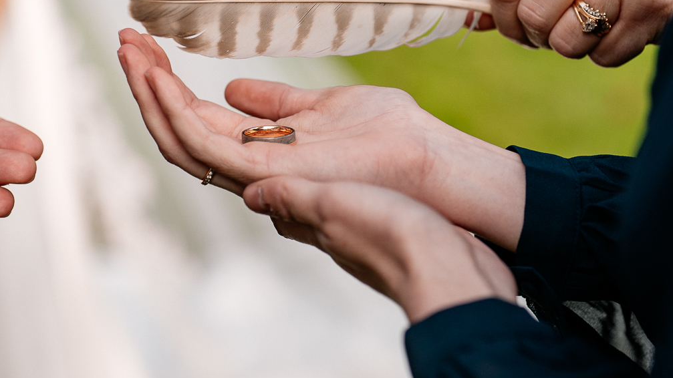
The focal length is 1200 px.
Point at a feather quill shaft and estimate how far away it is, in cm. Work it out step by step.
Pixel: (304, 17)
Edge pixels: (137, 19), (488, 9)
Size in the image = √((488 - 137)² + (19 - 9)²) = 351 px
Actual size ≈ 15.5 cm
Depth = focal length × actual size / size in the image = 1200 × 15.5 / 351 = 53.0 cm
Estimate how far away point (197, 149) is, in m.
0.481
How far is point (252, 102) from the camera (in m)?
0.537
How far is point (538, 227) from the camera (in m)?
0.478
